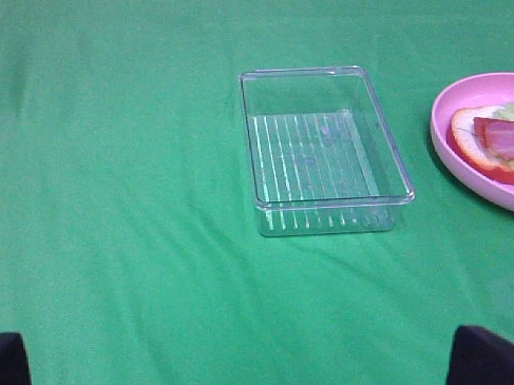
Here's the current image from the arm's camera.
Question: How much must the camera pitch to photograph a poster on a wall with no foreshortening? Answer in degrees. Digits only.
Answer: 46

